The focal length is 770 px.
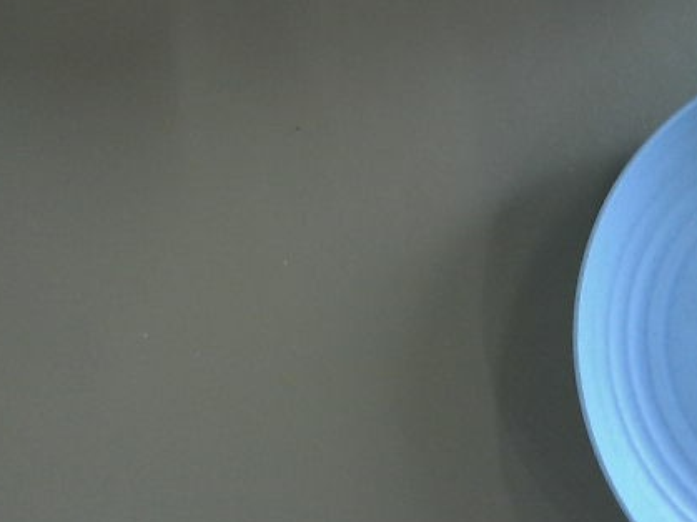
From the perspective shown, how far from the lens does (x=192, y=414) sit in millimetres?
301

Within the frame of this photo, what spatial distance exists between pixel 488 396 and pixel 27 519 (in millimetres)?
182

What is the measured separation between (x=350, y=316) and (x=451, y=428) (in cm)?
5.9

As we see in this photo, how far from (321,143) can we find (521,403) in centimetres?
13.0

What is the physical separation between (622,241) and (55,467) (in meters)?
0.23

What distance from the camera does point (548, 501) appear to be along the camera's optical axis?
30.1 centimetres

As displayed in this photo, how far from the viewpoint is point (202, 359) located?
303 mm

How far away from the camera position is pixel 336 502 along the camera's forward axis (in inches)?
11.76

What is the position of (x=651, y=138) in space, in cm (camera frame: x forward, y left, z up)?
(28.9, -11.3, 4.6)

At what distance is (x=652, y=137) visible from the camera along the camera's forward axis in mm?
289

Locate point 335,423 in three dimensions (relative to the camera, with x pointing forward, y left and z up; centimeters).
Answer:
(30.2, 0.5, -6.3)

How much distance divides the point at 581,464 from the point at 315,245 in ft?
0.44

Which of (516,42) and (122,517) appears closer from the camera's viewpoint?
(122,517)

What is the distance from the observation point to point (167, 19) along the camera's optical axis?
1.035 feet

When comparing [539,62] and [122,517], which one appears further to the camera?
[539,62]

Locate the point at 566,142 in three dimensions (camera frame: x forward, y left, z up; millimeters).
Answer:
(315, -89, 49)

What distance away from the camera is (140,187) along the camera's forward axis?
1.013ft

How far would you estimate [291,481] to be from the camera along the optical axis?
29.9 cm

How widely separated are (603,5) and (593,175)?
0.236 feet

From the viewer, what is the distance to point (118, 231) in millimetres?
307
